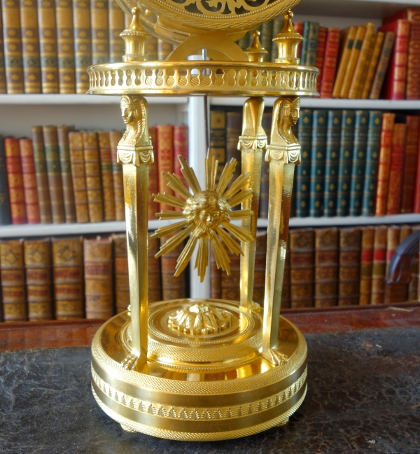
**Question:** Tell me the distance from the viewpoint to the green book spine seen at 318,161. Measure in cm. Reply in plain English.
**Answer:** Depth: 135 cm.

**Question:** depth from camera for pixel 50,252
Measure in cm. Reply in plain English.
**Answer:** I'd say 131 cm.

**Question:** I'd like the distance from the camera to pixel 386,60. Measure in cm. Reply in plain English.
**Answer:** I'd estimate 135 cm.

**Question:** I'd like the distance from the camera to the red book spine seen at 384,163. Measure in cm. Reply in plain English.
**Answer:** Depth: 137 cm.

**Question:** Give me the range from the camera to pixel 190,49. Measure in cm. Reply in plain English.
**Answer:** 79 cm, roughly.

